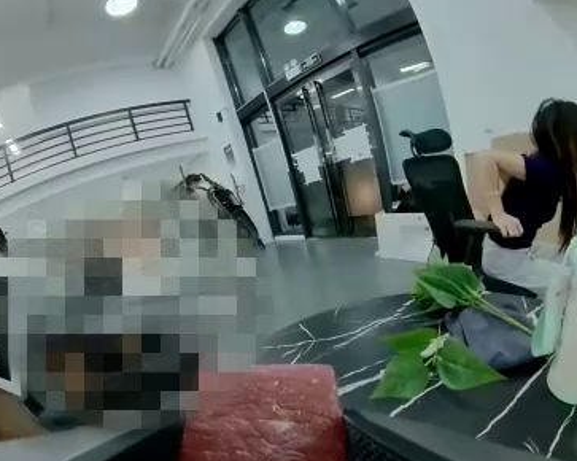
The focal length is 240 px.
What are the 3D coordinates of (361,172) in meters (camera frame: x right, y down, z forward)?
(1.065, -0.869, 3.556)

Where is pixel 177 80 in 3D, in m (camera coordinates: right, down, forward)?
(-2.533, -3.756, 5.245)

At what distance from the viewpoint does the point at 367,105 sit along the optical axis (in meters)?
3.149

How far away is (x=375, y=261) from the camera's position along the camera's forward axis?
275.0 cm

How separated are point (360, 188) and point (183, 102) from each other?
454.6cm

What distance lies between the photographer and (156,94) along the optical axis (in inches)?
193.03

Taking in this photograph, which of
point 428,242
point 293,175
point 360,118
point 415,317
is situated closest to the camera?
point 415,317

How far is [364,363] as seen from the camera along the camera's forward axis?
329 millimetres

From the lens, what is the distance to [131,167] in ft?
14.602

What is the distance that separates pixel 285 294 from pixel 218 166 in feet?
13.238

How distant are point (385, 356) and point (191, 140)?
597.1 cm

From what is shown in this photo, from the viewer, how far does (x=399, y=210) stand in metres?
2.681

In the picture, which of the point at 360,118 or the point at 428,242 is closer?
the point at 428,242

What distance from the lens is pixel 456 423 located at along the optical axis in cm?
18.5

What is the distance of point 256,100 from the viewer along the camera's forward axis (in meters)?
4.421

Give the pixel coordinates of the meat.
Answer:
[261,444]

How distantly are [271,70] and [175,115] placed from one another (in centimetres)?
253.7

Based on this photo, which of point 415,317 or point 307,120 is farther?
point 307,120
